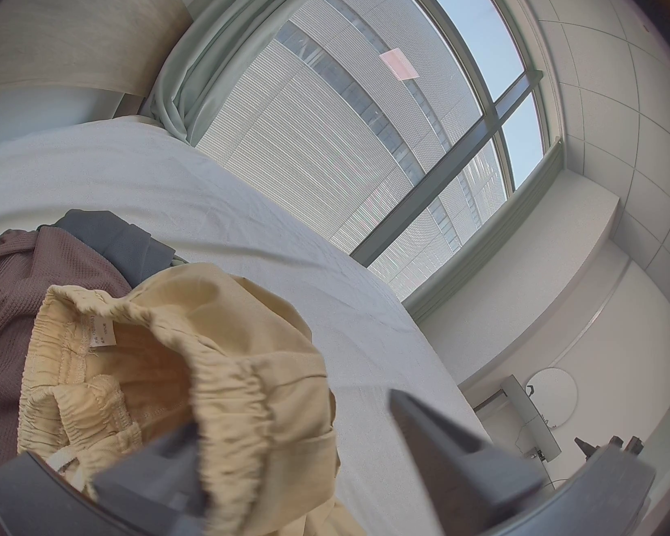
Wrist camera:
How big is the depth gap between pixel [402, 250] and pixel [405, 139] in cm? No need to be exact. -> 43 centimeters.
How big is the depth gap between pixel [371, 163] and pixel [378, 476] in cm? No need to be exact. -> 108 centimeters.
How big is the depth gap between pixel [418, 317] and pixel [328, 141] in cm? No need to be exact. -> 98 centimeters.
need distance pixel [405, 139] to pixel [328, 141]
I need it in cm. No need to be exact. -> 55 centimeters.
